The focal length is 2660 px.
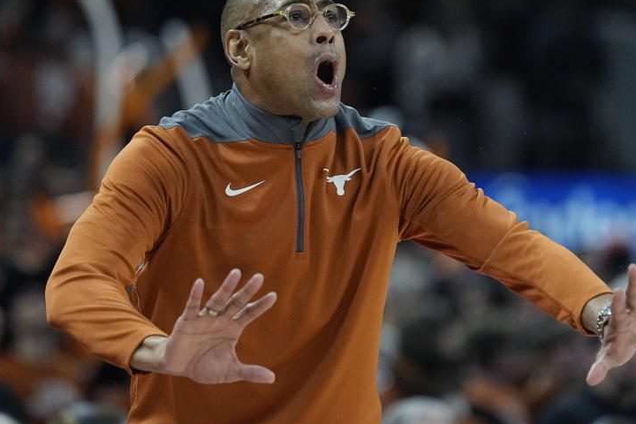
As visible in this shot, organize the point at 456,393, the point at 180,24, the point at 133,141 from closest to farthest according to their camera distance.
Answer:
the point at 133,141 → the point at 456,393 → the point at 180,24

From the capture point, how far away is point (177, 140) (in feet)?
22.7

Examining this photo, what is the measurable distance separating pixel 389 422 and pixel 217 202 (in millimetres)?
4384

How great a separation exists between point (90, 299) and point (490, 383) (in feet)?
30.5

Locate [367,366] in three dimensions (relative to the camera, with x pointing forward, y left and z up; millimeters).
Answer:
(7150, -132, -414)

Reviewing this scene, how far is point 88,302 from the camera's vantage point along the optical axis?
6.04 metres

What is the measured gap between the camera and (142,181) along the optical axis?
6640mm

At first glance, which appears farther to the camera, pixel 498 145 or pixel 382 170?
pixel 498 145

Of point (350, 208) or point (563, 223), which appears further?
point (563, 223)

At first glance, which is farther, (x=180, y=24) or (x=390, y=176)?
(x=180, y=24)

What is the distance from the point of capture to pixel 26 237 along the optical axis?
61.7ft

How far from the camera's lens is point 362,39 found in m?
24.9

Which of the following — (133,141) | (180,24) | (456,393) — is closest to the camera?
(133,141)

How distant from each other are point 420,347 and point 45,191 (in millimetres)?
6324

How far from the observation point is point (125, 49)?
2152 centimetres

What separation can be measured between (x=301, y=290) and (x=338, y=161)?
469 millimetres

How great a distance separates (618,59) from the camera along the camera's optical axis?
2685 centimetres

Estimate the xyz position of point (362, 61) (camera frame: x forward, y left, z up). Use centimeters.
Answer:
(2452, -41, 139)

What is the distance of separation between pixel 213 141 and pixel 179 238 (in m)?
0.31

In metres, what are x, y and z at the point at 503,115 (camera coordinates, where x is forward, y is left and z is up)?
(25.35, -1.77, 0.92)

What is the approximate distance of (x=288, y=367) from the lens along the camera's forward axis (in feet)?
22.7

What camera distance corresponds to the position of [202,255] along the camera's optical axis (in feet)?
22.4

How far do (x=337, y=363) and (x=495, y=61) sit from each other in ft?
64.7
